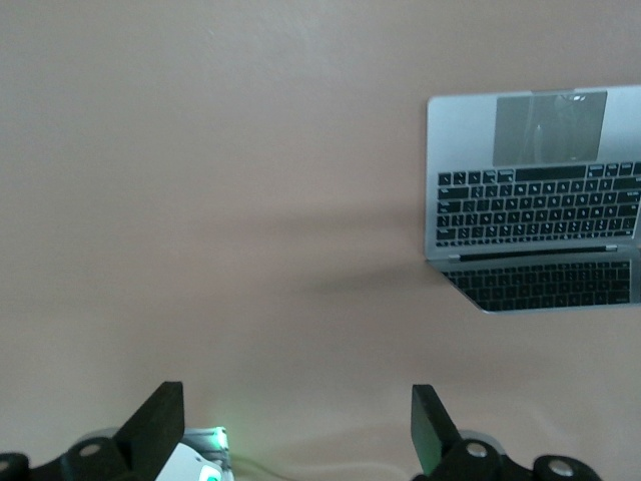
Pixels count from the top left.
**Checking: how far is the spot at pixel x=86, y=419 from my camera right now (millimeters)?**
Roughly 607 mm.

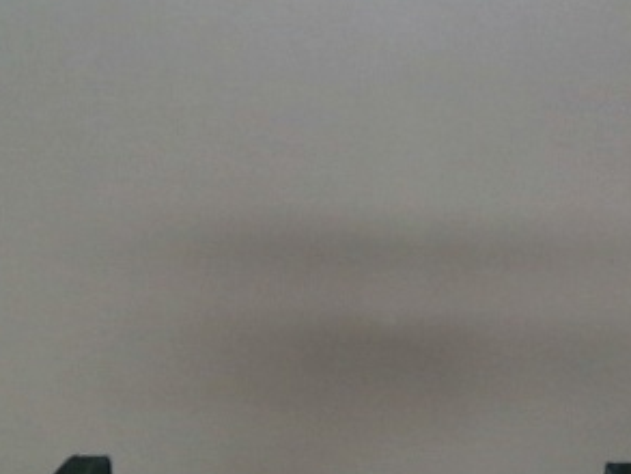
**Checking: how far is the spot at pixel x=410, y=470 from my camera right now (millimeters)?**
Roughly 653 mm.

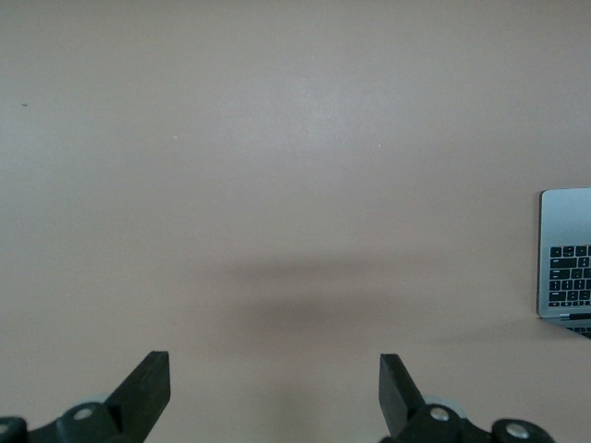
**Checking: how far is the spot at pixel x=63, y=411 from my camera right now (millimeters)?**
Roughly 654 mm.

